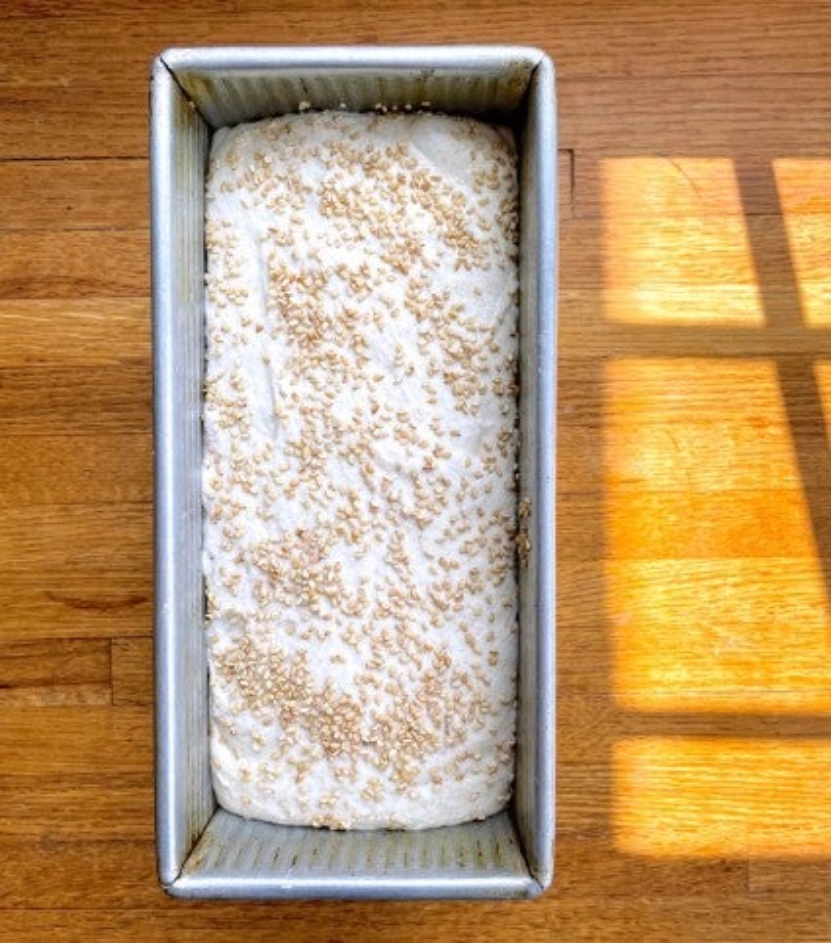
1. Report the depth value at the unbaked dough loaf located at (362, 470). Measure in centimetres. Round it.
57 cm
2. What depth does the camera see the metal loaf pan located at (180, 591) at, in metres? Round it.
0.55 m
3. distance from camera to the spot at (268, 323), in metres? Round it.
0.57 m
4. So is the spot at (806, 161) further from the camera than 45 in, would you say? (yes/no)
no
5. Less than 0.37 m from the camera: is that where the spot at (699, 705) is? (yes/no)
no
